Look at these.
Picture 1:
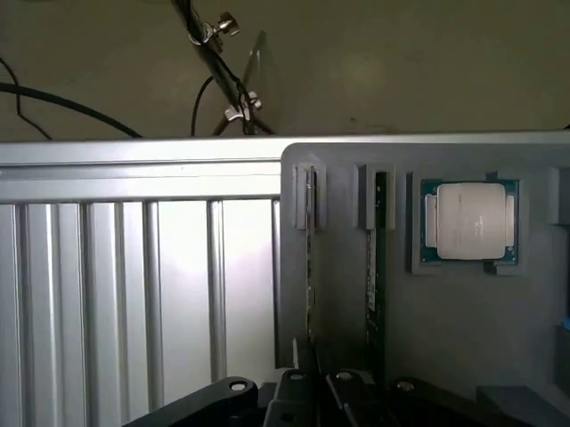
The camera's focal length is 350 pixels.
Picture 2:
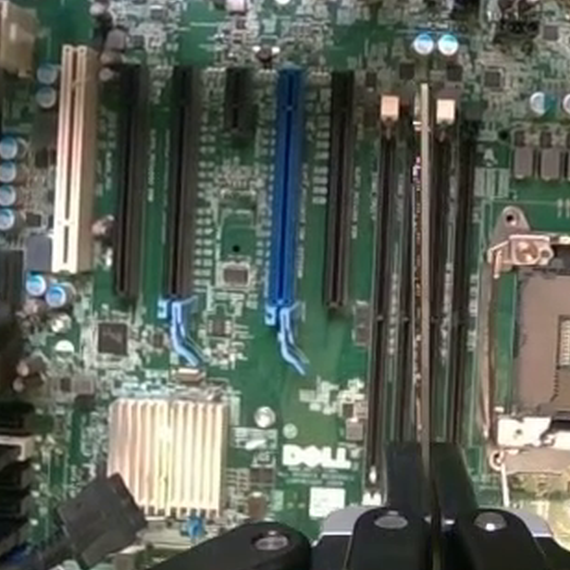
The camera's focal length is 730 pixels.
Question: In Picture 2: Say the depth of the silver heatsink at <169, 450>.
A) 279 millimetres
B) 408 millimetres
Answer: A

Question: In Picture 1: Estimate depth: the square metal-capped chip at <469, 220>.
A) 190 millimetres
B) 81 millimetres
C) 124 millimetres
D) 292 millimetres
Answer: A

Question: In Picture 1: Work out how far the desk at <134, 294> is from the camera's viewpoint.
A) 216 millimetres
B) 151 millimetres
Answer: A

